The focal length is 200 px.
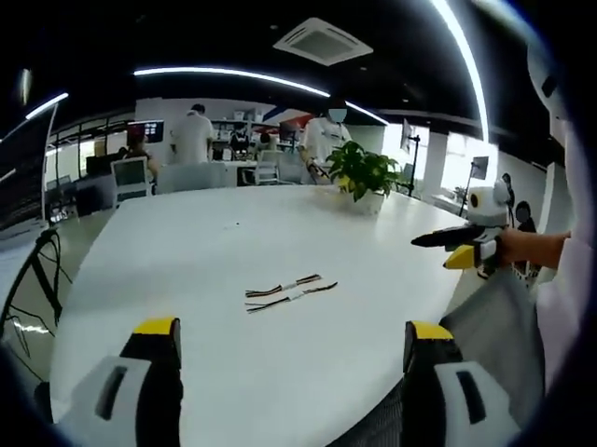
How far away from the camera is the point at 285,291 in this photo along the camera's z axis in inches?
13.65

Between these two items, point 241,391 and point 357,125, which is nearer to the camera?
point 241,391

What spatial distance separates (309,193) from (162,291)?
100.8 centimetres

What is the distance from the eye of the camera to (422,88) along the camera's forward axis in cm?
247.5

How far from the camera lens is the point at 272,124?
17.857ft

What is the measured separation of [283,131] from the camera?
4.094m

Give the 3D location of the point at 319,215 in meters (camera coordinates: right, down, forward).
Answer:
(0.091, -0.065, 0.788)

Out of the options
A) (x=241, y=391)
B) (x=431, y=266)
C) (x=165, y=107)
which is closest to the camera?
(x=241, y=391)

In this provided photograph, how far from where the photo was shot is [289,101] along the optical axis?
5.016m

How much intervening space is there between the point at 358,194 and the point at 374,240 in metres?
0.282

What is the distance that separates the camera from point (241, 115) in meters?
4.878

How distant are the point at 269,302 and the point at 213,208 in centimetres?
57.0

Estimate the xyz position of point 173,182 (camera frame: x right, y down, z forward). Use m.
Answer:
(-0.744, -0.301, 0.999)

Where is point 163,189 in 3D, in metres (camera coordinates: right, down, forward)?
(-0.804, -0.255, 0.974)

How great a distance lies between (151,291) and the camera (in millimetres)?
277

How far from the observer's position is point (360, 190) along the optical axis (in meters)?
0.803

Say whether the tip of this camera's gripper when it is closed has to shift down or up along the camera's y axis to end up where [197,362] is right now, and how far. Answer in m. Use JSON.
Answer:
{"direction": "down", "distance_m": 0.114}

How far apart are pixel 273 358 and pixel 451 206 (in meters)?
3.499

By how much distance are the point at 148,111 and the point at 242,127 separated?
2.822 metres

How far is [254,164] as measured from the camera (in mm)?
3060

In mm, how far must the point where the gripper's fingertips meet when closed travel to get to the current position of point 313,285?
256

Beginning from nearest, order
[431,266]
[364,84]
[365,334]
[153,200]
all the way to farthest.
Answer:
[365,334], [431,266], [153,200], [364,84]

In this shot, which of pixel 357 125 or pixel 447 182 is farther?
pixel 357 125

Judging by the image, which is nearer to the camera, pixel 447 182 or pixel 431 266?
pixel 431 266

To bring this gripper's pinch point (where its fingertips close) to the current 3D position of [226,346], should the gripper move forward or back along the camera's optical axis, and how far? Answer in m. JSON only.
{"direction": "forward", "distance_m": 0.094}

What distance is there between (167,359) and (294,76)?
463.4 centimetres

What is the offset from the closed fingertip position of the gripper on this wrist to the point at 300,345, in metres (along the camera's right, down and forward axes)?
(0.008, 0.107, 0.114)
